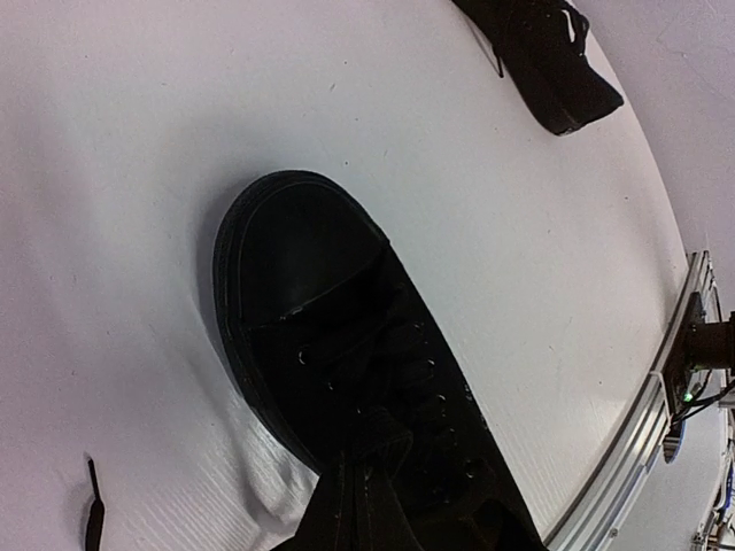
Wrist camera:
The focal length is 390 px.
Operator: Which one's further back, the spot at pixel (271, 371) or the spot at pixel (551, 75)? Reply in plain English.
Robot: The spot at pixel (551, 75) lies farther out.
Operator: Could you check if the spot at pixel (571, 176) is closer to the camera than 0.2 m? Answer yes or no.
Robot: No
Operator: Quick one: the spot at pixel (145, 369) or the spot at pixel (477, 225), which is farther out from the camera? Reply in plain English.
Robot: It's the spot at pixel (477, 225).
Operator: Is the spot at pixel (192, 499) nearer to the camera than the spot at pixel (657, 253), or the other way round? Reply in plain English.
Robot: The spot at pixel (192, 499) is closest.
Operator: Measure the straight-line distance from the spot at pixel (145, 369) to the spot at pixel (477, 225). I need it in meters. Roughly is fine. Reply in plain English.
Robot: I'd say 0.21 m.
Operator: Find the distance between the spot at pixel (551, 75) and the spot at pixel (271, 371). I need it in meters. Roughly is fine. Reply in plain English.
Robot: About 0.31 m apart.
